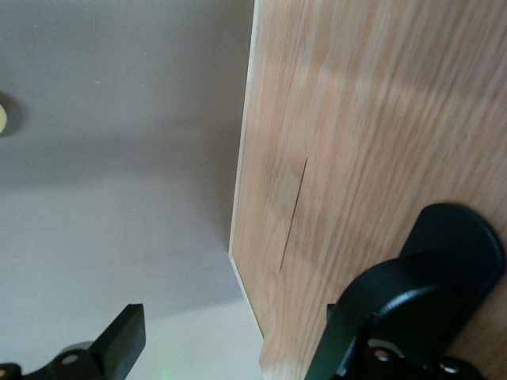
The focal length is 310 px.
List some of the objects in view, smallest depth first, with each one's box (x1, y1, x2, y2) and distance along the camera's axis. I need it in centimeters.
- wooden board: [231, 0, 507, 380], 15.9 cm
- yellow round object: [0, 104, 7, 134], 24.7 cm

